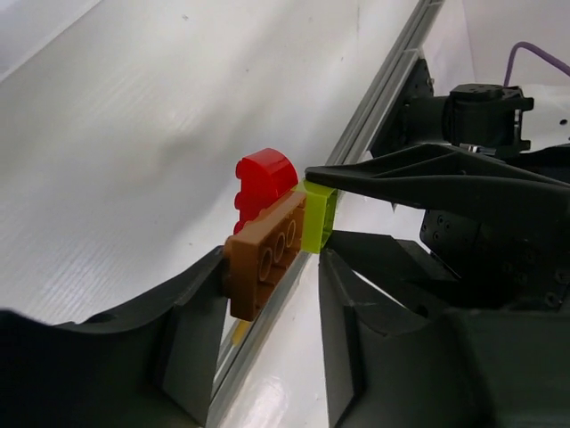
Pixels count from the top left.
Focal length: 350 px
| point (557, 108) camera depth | 14.1in |
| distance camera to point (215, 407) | 12.5in |
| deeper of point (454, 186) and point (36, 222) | point (36, 222) |
